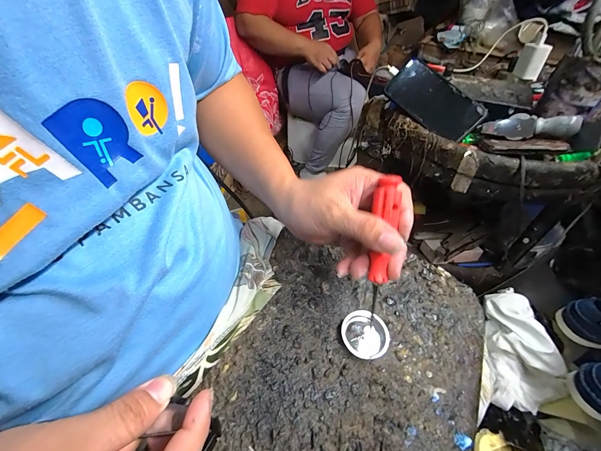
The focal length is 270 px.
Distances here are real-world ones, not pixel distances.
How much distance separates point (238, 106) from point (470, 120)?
0.366 m

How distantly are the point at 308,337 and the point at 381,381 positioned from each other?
0.076 m

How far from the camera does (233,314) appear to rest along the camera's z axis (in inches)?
10.20

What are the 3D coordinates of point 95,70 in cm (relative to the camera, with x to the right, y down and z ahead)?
(-11.1, -8.4, 14.8)

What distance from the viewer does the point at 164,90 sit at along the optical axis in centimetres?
18.8

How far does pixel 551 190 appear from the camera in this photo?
1.257 ft

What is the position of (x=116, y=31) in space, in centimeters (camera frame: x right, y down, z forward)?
(-10.4, -11.0, 15.4)

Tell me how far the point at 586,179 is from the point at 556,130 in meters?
0.079

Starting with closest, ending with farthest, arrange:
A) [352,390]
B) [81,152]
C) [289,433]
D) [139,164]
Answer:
[81,152]
[139,164]
[289,433]
[352,390]

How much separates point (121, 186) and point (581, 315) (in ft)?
2.177

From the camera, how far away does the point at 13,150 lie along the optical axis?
13.1cm

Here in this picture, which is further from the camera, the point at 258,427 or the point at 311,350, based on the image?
the point at 311,350

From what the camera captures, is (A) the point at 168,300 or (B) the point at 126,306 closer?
(B) the point at 126,306

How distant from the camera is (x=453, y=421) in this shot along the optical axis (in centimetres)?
24.4

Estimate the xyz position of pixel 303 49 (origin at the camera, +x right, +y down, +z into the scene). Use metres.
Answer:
(0.011, -0.561, 0.871)

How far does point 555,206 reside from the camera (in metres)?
0.431

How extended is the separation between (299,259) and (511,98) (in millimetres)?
445

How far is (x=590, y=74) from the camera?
0.360m

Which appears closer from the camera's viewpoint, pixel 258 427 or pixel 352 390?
pixel 258 427

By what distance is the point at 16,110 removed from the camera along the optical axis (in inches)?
4.92

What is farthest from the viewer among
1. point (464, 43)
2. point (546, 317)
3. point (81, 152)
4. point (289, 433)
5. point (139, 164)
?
point (464, 43)

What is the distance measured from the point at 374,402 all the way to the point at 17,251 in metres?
0.272

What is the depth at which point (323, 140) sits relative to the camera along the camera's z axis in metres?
1.059
